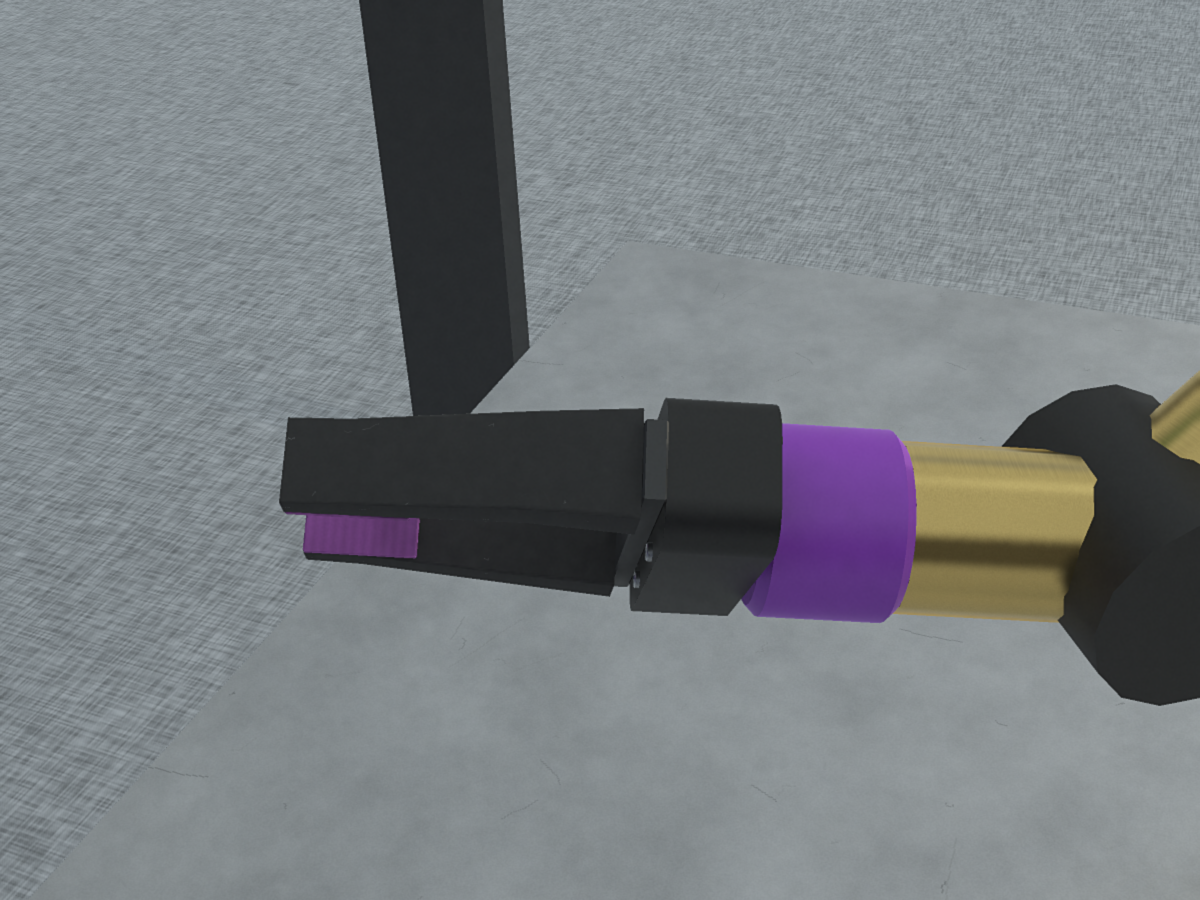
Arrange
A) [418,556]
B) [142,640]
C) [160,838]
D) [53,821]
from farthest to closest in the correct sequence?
[142,640], [53,821], [160,838], [418,556]

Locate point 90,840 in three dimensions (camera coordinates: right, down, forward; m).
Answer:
(-0.216, 0.165, 0.646)

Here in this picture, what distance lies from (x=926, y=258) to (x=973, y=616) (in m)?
2.15

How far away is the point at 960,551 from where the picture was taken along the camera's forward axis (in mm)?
404

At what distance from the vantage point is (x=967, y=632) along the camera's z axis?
73.3 cm

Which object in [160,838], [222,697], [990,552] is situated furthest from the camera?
[222,697]

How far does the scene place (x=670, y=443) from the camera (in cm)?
37.7

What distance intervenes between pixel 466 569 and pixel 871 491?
120mm

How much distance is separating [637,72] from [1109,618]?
3.03 m

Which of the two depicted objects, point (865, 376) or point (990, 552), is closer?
point (990, 552)

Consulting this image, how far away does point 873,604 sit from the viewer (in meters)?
0.41

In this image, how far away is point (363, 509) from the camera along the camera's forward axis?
15.17 inches

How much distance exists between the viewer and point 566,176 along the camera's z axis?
2846 mm

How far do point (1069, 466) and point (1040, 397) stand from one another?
51.0 cm

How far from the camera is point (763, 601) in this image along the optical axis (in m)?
0.41

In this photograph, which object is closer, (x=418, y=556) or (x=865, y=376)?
(x=418, y=556)

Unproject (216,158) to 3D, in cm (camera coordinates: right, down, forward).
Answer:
(-75.3, -57.2, 299.2)

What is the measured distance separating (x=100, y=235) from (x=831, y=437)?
2520 mm

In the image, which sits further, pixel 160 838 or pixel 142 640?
pixel 142 640

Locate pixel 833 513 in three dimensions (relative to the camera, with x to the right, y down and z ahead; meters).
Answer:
(0.061, 0.017, 0.398)

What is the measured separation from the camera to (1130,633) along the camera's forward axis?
400 millimetres

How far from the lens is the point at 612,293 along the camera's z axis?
1.04 metres

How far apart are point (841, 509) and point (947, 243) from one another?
223.8 cm
